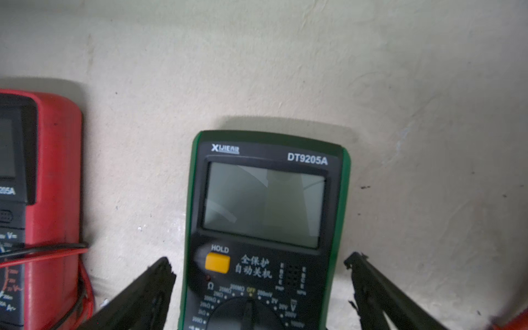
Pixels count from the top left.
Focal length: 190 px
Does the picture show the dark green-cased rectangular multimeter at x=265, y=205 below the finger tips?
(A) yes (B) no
(B)
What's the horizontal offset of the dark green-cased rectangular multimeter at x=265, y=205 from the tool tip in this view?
0.2 cm to the right.
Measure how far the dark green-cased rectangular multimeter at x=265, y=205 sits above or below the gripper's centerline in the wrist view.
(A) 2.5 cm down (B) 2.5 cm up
(B)
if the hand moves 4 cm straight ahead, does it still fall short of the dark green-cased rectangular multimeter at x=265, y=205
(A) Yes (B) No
(B)
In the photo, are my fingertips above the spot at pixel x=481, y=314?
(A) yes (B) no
(A)
